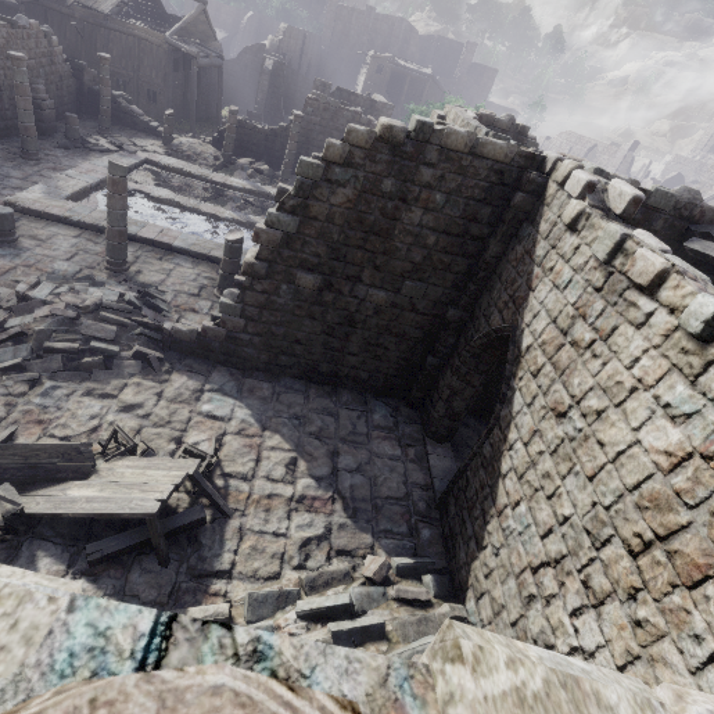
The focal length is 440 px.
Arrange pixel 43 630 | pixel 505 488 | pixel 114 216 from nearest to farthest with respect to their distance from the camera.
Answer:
pixel 43 630 < pixel 505 488 < pixel 114 216

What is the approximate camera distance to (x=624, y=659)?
4802 millimetres

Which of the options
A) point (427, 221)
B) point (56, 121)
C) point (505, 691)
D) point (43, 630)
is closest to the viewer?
point (43, 630)

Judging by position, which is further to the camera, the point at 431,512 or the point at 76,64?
the point at 76,64

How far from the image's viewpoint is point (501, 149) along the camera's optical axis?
8.47 metres

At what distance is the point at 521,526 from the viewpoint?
694cm

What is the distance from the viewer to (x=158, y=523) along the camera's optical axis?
282 inches

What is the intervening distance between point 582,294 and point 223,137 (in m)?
25.8

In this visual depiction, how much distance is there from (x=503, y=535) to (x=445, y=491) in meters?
2.29

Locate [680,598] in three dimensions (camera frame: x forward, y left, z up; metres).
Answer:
(4.35, -2.92, -2.17)

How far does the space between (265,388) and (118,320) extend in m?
4.01

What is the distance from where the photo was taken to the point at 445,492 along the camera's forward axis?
959 cm

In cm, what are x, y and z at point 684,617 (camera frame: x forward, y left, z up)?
(429, -291, -231)

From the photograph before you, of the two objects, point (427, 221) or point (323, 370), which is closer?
point (427, 221)

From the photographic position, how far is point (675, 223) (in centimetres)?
946

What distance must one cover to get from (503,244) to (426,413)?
4704 mm

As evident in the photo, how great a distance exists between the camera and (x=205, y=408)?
33.8 feet

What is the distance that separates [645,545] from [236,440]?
7554 millimetres

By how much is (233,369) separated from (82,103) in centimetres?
2386

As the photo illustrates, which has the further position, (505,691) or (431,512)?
(431,512)

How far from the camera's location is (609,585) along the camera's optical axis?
5.16 metres

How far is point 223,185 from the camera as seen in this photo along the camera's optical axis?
22.2 meters

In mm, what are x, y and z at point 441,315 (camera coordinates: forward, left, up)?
(10835, -2030, 1041)
